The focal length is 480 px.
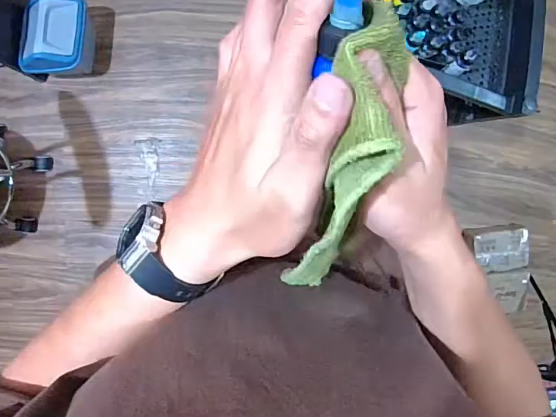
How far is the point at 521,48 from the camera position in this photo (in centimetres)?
69.2

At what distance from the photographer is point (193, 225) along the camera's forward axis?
0.249m

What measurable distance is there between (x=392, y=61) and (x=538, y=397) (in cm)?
29.1

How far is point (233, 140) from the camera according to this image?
0.230 m

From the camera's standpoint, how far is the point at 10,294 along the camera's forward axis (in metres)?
1.330

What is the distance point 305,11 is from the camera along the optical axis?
19.1 cm

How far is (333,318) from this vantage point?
31.9 cm

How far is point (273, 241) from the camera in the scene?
9.07 inches

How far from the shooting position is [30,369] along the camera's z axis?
0.926ft

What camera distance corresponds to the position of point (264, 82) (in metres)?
0.213

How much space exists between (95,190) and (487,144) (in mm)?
1271

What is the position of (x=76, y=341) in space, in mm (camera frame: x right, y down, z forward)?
(-127, 80, 272)

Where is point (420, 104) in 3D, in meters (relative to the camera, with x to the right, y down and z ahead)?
(0.068, -0.052, 0.219)

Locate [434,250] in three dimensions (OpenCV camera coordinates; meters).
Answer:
(0.087, 0.021, 0.256)

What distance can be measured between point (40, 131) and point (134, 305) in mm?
1240
